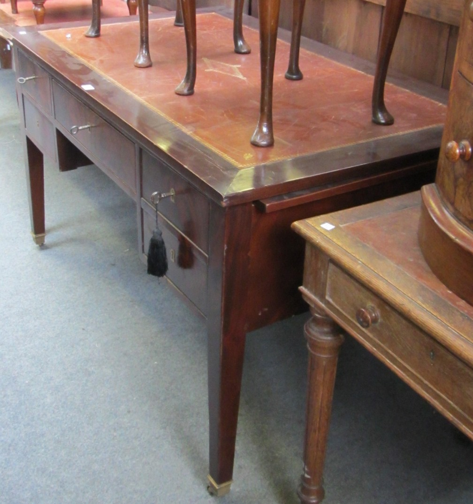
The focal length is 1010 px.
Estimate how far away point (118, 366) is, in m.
3.086
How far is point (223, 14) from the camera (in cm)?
353.7
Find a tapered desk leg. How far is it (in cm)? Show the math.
Location: (225, 334)
Edges: (219, 494), (232, 208)
Apparent span = √((232 − 219)² + (494 − 208)²) = 286 px
Actual span ≈ 66.2 cm
Depth = focal length × actual span ÷ apparent span = 1010 × 66.2 ÷ 286 = 233.8 cm
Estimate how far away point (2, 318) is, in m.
3.296
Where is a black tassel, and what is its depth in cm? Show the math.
Location: (157, 254)
Edges: (156, 225), (157, 276)
Apparent span = √((157 − 156)² + (276 − 225)²) = 51 px
Actual span ≈ 12.3 cm
Depth = focal length × actual span ÷ apparent span = 1010 × 12.3 ÷ 51 = 243.6 cm
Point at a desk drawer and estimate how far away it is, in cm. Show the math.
Location: (96, 139)
Edges: (52, 84), (136, 185)
Apparent span = √((136 − 52)² + (185 − 84)²) = 131 px
Actual span ≈ 35.4 cm
Depth = focal length × actual span ÷ apparent span = 1010 × 35.4 ÷ 131 = 272.9 cm
